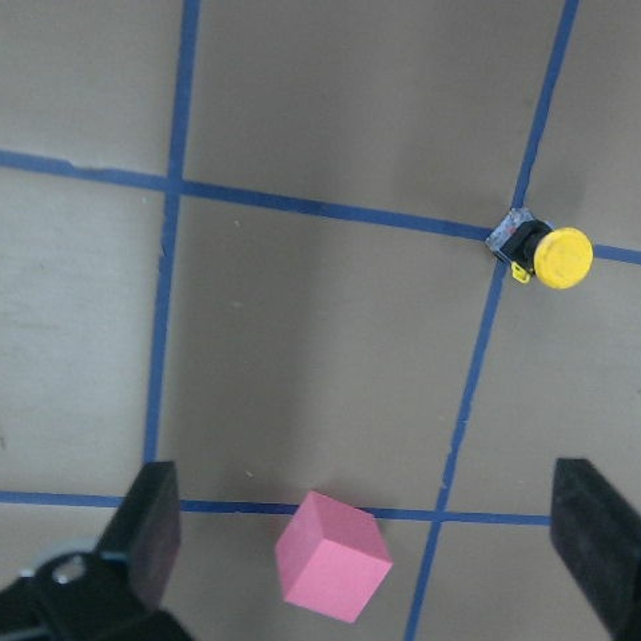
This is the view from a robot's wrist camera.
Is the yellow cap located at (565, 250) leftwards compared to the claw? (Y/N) N
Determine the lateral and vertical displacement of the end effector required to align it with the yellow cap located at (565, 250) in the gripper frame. right by 13.4cm, up by 3.3cm
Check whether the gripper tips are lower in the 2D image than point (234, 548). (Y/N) N
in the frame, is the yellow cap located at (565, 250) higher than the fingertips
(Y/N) Y
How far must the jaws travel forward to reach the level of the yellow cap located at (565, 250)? about 23.9cm
